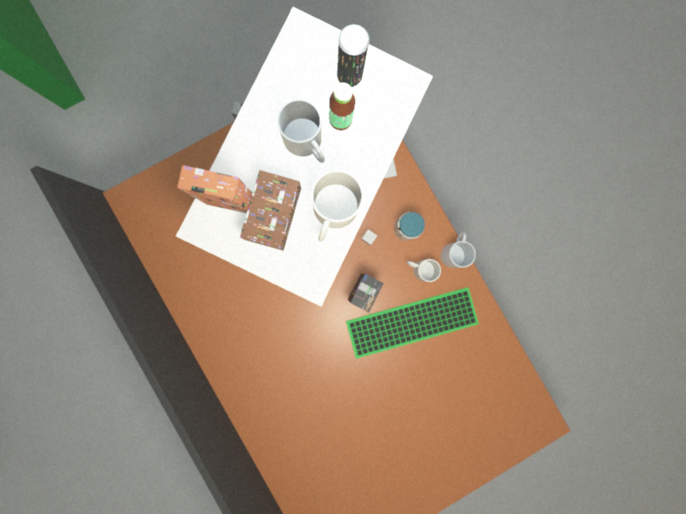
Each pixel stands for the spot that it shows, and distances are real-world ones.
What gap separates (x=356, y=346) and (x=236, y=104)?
2.789 feet

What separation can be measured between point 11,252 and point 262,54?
154.3cm

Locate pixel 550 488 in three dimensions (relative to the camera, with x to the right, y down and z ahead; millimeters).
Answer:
(1021, 1139, 2040)

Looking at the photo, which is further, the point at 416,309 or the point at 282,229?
the point at 416,309

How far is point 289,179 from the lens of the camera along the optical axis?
29.93 inches

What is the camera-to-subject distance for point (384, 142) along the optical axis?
83.7cm

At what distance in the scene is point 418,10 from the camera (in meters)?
2.11

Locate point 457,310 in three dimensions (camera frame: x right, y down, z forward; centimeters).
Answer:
(38.8, 18.2, 140.9)

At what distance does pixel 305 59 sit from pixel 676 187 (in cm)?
220.6

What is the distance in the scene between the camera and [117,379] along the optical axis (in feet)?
6.49

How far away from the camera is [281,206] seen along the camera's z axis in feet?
2.48

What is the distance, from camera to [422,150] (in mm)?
2084

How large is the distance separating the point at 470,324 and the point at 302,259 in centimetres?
81.1

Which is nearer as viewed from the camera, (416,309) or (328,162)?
(328,162)

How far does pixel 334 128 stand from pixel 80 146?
5.743ft

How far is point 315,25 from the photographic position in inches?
33.13

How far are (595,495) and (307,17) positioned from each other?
2439 mm

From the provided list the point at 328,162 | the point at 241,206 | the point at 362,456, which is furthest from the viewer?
the point at 362,456

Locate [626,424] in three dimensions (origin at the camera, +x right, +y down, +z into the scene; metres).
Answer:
(1.411, 0.834, 2.069)

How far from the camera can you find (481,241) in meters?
2.08

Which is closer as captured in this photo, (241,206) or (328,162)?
(241,206)

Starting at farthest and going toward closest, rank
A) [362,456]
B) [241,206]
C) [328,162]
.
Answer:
[362,456], [328,162], [241,206]

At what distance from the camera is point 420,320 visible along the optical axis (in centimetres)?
140.3
